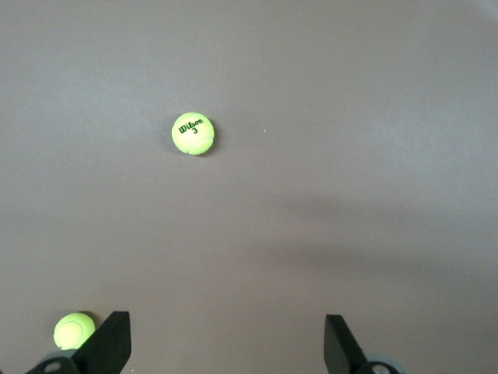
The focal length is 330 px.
the tennis ball at (191, 129) relative to gripper: left by 7.9 cm; up by 15.3 cm; forward by 36.8 cm
